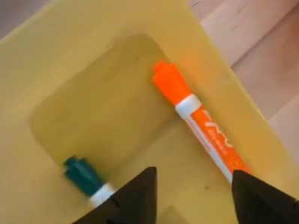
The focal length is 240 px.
What's the horizontal offset of the yellow plastic bin at (1, 97) from the tool tip in this view in cm?
12.9 centimetres to the left
From the gripper's perspective, how far above or below its aim is the yellow plastic bin at (1, 97) in cm?
2.5 centimetres up
The yellow plastic bin at (1, 97): still ahead of the fingertips after they advance 3 centimetres in the direction they face? Write 1 for yes and 0 for no.
1
